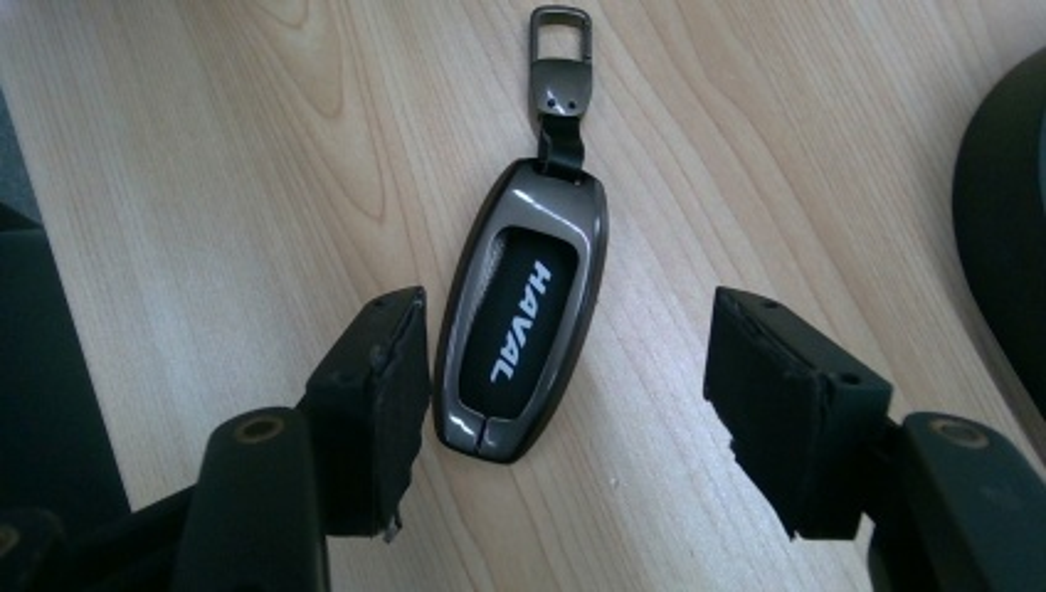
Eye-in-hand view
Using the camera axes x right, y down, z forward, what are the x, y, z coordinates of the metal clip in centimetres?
(1.3, -7.0, 17.3)
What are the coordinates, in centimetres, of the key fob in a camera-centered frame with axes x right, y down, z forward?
(0.0, 0.3, 15.9)
